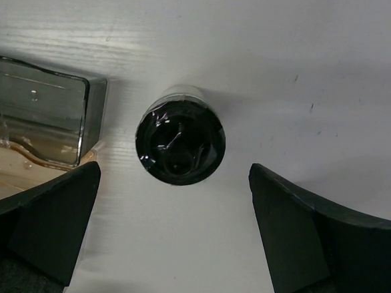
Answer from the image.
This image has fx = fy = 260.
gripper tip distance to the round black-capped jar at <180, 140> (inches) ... 1
